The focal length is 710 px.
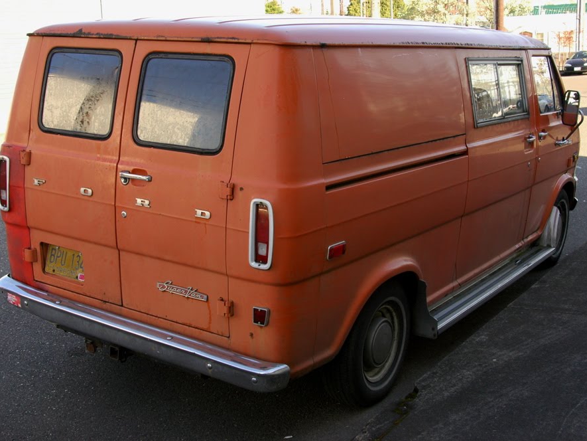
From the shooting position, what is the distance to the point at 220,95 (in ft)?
11.7

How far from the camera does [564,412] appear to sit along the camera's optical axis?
4078 millimetres

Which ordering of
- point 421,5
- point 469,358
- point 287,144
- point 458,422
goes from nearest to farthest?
point 287,144
point 458,422
point 469,358
point 421,5

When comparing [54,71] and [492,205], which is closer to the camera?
[54,71]

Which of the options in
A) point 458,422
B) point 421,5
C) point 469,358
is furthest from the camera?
point 421,5

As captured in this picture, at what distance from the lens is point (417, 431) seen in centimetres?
390

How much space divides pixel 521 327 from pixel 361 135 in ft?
8.17

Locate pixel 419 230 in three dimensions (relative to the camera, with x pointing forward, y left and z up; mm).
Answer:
(4369, -778, -63)

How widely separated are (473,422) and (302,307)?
1.28 meters

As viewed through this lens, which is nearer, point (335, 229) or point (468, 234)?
point (335, 229)

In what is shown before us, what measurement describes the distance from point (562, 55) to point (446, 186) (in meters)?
59.4

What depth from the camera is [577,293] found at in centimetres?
619

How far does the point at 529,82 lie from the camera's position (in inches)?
231

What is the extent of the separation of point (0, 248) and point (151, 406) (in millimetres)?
3897

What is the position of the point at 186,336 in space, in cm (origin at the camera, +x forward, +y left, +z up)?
(381, 58, -62)

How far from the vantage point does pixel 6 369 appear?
4.70 m

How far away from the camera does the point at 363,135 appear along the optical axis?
3.81 m

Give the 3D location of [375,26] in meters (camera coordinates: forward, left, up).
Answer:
(4.16, -0.48, 1.14)

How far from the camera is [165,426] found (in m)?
4.04

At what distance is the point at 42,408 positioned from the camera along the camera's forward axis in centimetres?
422

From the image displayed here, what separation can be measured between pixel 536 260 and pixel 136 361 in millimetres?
3526

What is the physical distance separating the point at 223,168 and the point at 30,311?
5.44ft

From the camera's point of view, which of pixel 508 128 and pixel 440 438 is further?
pixel 508 128
